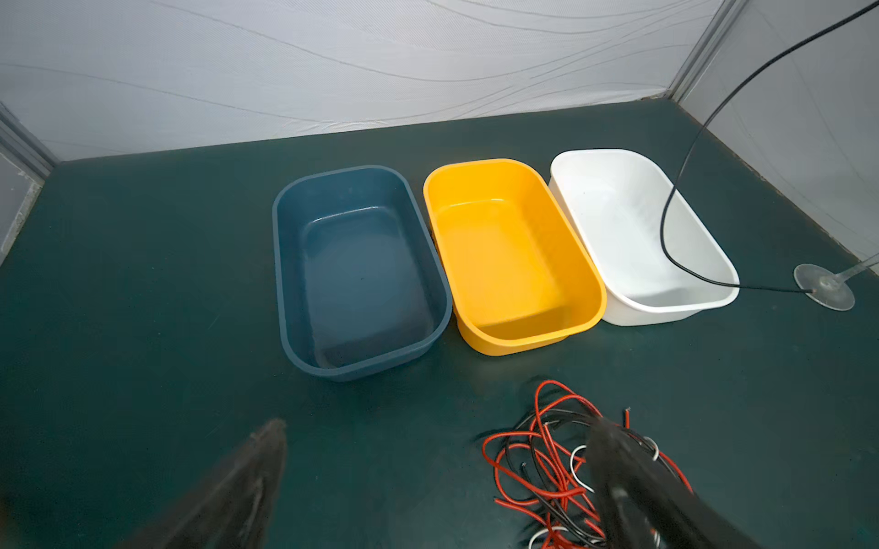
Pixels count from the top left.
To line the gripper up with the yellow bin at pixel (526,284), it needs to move 0.117 metres right.
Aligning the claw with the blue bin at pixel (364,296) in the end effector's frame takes 0.085 metres left and 0.110 metres down.
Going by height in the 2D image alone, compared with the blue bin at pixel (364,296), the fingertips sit lower.
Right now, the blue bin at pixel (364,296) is 0.290 metres from the gripper tips.
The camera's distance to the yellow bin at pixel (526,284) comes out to 0.393 metres.
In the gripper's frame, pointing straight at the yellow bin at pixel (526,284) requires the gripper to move down.
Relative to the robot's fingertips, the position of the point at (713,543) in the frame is lower.
